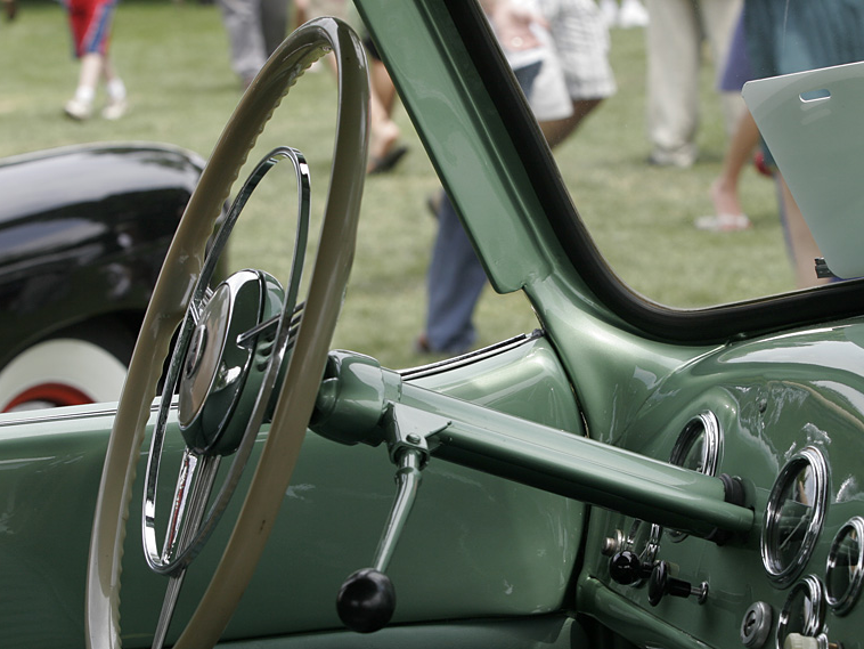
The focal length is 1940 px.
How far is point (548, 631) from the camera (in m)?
1.389
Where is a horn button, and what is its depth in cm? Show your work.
Pixel: (228, 362)
Opposite edges: (200, 451), (253, 272)
Span in the image = √((253 - 200)² + (451 - 272)²) = 187 px
True span ≈ 11.0 cm
Distance from the camera = focal length · true span / span in the image = 1940 · 11.0 / 187 = 114.1 cm
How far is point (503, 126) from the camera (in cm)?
140.0
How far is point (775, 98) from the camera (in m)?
1.222
